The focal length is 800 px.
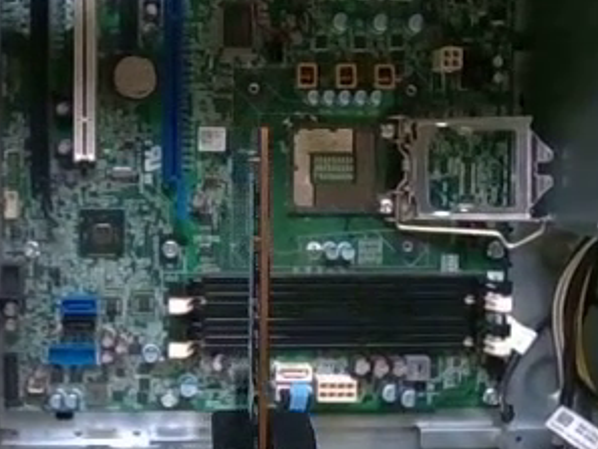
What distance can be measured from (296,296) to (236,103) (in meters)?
0.096

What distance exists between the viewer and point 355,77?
1.245ft

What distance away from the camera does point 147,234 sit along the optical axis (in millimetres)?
373

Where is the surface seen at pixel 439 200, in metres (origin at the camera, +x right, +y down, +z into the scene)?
(0.066, -0.012, 0.392)

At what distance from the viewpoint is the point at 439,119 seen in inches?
14.86

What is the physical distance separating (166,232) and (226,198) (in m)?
0.033

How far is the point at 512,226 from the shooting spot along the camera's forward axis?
0.399m

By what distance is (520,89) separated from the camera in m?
0.394

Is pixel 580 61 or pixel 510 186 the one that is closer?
pixel 580 61

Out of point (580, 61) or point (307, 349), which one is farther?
point (307, 349)

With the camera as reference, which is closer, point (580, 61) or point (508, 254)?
point (580, 61)

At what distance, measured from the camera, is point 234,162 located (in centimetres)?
37.5

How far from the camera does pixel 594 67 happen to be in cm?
33.8

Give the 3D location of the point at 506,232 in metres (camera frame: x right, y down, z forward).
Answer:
(0.098, 0.003, 0.399)

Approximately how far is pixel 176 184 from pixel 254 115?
0.049m

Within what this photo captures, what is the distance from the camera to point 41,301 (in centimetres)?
36.8

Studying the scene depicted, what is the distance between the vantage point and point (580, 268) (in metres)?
0.398

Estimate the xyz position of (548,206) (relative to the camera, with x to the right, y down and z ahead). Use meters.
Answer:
(0.112, -0.009, 0.378)

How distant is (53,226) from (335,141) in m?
0.139

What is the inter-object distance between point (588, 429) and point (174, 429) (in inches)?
7.63

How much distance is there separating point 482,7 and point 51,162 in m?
0.216
